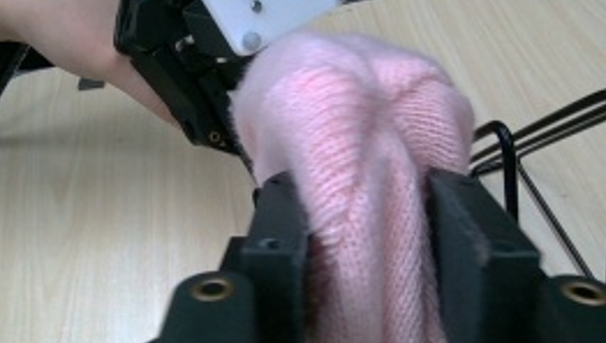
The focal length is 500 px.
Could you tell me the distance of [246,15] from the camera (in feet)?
0.606

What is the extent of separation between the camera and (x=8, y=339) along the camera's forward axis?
301mm

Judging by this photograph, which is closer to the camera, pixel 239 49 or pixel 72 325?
pixel 239 49

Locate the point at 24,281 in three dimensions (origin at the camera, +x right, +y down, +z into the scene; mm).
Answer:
(-176, 69, 321)

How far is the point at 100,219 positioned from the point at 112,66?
13.1cm

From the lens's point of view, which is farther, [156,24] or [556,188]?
[556,188]

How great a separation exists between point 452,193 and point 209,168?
0.928 ft

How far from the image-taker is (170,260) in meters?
0.318

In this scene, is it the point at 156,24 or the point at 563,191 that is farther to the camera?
the point at 563,191

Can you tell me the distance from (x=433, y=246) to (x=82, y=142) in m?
0.353

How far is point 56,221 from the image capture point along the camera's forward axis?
34.5cm

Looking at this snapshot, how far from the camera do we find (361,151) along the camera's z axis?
0.088 metres

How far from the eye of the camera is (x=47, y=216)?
1.144 ft

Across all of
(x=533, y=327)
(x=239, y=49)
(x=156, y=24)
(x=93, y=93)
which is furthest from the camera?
(x=93, y=93)

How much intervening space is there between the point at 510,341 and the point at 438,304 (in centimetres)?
1.5

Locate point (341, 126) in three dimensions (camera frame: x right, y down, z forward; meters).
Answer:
(0.007, -0.008, 0.090)

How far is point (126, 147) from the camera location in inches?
14.78

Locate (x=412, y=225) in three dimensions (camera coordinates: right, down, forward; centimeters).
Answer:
(1.9, 0.9, 8.6)

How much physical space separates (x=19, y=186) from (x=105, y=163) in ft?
0.205

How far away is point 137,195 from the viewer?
35.0 centimetres

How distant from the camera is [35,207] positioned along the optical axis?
0.354 metres

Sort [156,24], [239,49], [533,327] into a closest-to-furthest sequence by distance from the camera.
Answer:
[533,327], [239,49], [156,24]

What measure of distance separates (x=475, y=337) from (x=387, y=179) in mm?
29
